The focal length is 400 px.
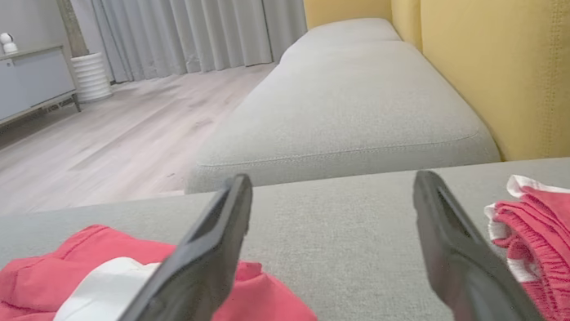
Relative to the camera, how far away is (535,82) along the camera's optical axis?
1.789 ft

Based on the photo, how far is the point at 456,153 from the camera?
640 millimetres

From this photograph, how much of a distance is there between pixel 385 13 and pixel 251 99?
2.021m

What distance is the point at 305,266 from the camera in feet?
1.070

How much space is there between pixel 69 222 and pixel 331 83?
26.06 inches

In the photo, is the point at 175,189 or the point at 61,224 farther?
the point at 175,189

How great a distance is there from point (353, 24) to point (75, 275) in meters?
2.335

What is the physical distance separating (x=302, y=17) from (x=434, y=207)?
12.712 feet

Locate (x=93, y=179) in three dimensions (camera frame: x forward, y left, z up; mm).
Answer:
(1750, 787, -77)

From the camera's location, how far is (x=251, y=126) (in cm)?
80.2

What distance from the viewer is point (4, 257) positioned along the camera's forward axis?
0.448m

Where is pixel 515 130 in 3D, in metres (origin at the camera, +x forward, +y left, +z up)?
(0.612, -0.371, 0.049)

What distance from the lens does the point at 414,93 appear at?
2.724 ft

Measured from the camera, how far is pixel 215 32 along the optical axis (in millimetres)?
3899

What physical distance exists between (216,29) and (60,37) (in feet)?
4.260

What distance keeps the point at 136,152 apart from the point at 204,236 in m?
2.017

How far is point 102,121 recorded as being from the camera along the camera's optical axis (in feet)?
8.940

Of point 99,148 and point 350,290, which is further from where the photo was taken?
point 99,148

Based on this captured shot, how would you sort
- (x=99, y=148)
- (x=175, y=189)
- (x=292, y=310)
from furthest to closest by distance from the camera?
(x=99, y=148) → (x=175, y=189) → (x=292, y=310)

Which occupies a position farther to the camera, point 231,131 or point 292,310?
point 231,131

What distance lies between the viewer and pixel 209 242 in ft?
0.281

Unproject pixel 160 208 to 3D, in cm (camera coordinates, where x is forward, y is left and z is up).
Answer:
(49.8, 14.7, -5.7)

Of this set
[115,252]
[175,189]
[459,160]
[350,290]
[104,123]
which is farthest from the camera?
[104,123]
